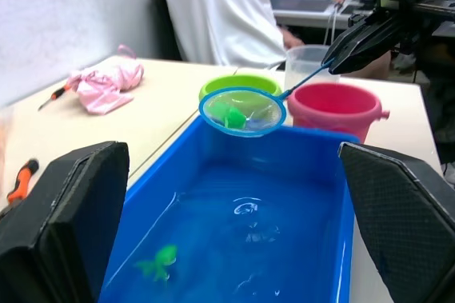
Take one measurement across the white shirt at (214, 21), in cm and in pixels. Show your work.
Actual size ≈ 34.1 cm
Edges: (172, 21), (275, 21)
Size in pixels = 275 − 172 = 103 px
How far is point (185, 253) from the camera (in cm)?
29.3
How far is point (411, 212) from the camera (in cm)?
6.5
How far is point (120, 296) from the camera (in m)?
0.26
